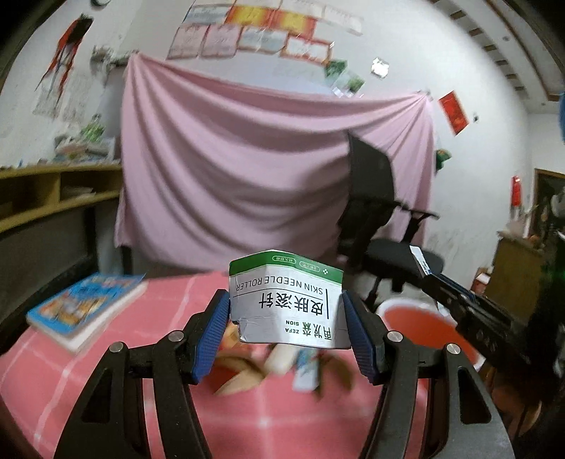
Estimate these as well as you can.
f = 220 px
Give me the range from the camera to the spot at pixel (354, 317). roughly 90 millimeters
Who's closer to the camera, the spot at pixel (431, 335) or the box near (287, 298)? the box near (287, 298)
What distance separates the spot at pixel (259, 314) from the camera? roughly 95 millimeters
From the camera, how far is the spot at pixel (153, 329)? roughly 221 millimeters
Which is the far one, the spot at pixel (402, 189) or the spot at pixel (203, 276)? the spot at pixel (402, 189)
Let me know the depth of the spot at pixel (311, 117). roughly 988 millimeters
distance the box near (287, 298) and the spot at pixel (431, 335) roughly 541 millimeters
